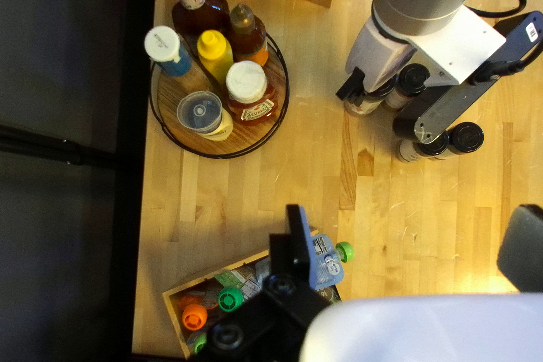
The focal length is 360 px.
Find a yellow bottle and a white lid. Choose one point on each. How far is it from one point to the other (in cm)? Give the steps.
Yellow bottle: pixel (214, 49), depth: about 48.2 cm
White lid: pixel (246, 82), depth: about 47.0 cm
Offset across the image: about 6.5 cm
Depth offset = 48.2 - 47.0 = 1.2 cm
Distance = sqrt(offset across the image^2 + depth offset^2) = sqrt(6.5^2 + 1.2^2) = 6.6 cm
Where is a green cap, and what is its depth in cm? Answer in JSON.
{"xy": [230, 296], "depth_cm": 48.2}
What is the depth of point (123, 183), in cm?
88.7
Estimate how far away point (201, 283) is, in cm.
57.3
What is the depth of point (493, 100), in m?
0.612
